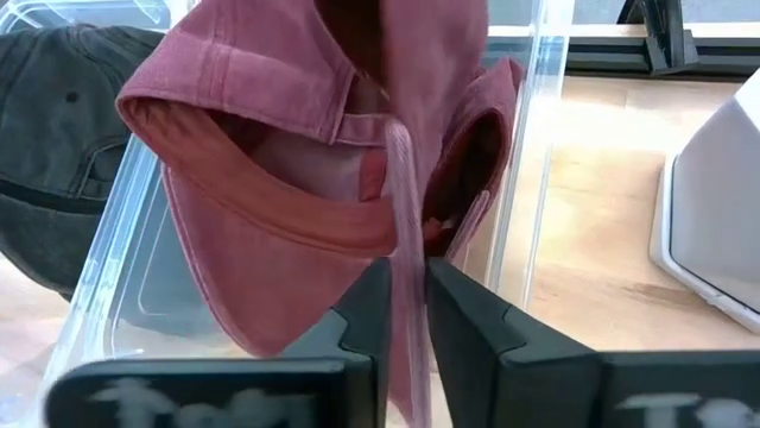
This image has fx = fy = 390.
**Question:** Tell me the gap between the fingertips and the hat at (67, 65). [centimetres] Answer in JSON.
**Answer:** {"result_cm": 31.6}

